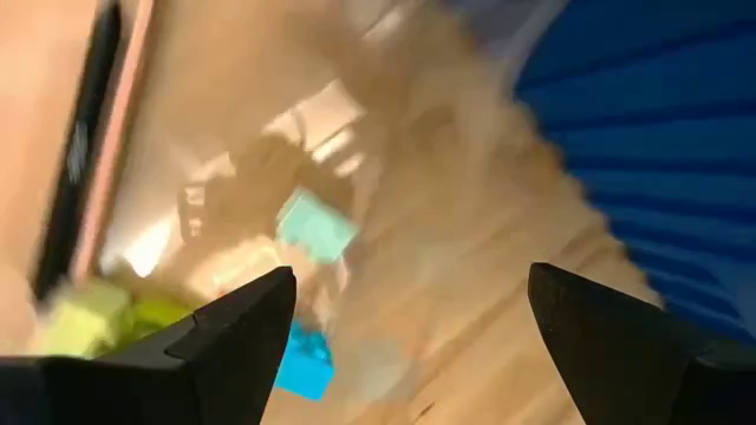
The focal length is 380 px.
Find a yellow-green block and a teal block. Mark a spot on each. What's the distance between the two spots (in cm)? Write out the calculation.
Yellow-green block: at (100, 319), depth ≈ 18.3 cm
Teal block: at (317, 224), depth ≈ 21.5 cm
Difference in the image plane ≈ 10.9 cm
Depth difference = 21.5 - 18.3 = 3.2 cm
Total distance = √(difference in the image plane² + depth difference²) = √(10.9² + 3.2²) = 11.4 cm
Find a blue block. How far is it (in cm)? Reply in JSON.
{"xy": [305, 360], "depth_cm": 20.5}
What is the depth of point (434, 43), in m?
0.220
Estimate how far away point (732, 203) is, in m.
0.157
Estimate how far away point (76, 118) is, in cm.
17.3
